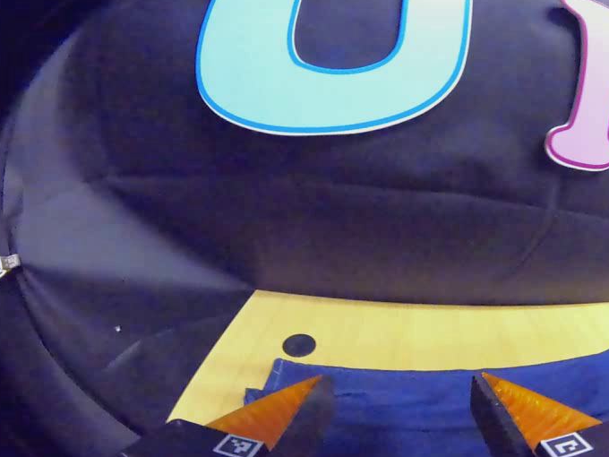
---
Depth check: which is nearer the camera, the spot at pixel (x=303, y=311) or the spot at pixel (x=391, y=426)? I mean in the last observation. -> The spot at pixel (x=391, y=426).
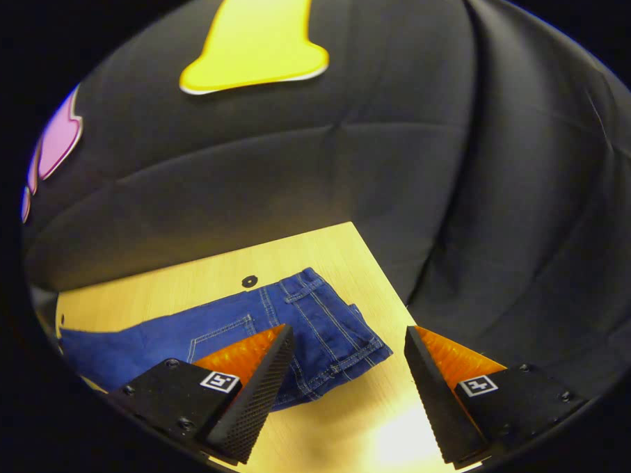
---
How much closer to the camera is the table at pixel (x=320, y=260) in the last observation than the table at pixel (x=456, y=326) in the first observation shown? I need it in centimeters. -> 5.3 centimeters.
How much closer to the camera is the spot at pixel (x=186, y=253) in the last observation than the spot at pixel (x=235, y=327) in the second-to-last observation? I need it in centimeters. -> 10.0 centimeters.
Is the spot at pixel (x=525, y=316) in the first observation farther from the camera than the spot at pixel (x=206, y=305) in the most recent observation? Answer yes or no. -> Yes.
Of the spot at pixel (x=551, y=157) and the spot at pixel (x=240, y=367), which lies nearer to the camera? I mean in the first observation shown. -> The spot at pixel (x=551, y=157).
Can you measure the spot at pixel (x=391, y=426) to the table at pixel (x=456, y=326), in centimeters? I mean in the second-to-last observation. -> 23.0 centimeters.
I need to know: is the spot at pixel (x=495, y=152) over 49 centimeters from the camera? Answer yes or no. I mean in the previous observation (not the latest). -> No.
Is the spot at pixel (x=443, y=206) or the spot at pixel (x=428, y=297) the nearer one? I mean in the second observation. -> The spot at pixel (x=443, y=206).
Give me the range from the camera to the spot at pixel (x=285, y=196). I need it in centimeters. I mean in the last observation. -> 32.1 centimeters.
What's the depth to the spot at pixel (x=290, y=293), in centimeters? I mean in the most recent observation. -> 26.1 centimeters.
